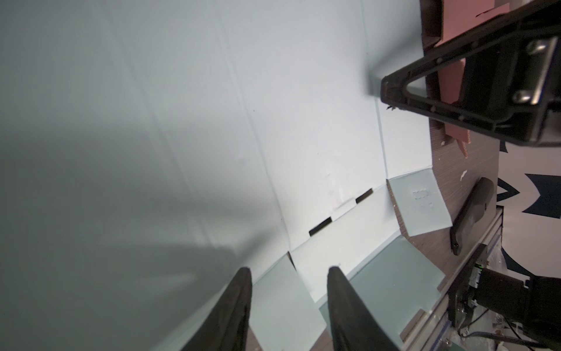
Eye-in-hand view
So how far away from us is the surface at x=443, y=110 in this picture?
Looks like 123 mm.
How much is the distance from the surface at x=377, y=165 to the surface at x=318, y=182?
Straight line: 66 mm.
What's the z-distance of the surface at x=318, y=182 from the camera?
127 mm or so.
